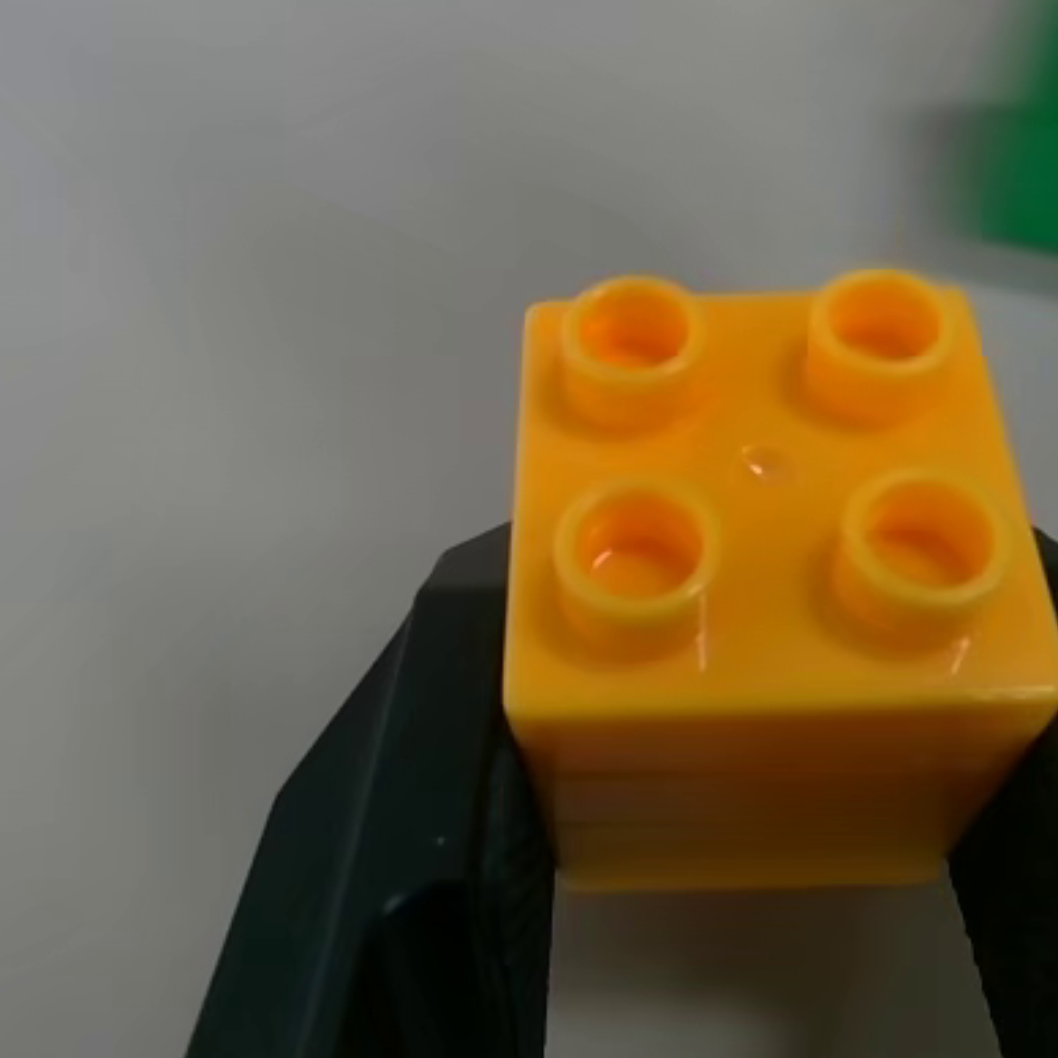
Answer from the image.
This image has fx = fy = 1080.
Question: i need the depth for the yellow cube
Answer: 6.4 centimeters

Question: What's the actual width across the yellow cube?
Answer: 3.4 centimeters

